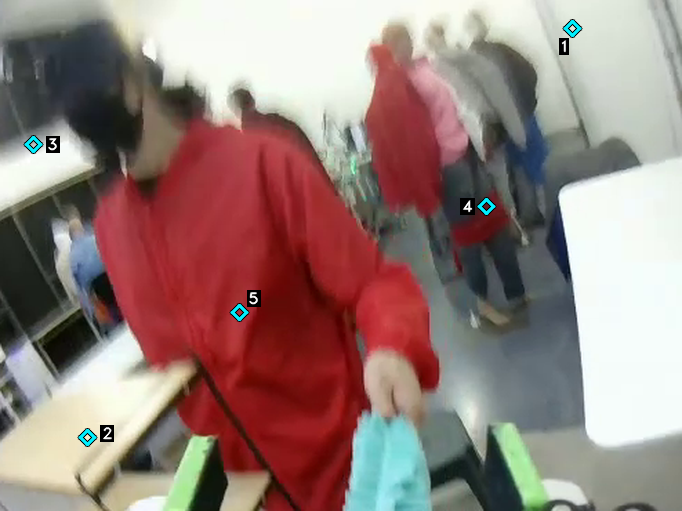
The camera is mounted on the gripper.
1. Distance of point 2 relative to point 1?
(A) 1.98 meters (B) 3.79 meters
B
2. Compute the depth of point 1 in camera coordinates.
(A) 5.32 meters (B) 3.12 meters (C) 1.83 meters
B
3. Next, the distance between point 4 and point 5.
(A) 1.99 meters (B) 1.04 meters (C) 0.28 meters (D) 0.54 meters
A
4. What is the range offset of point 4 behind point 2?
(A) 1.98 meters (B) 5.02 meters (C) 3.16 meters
A
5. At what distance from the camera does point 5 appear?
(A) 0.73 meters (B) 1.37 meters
A
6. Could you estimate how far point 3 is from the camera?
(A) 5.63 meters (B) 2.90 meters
A
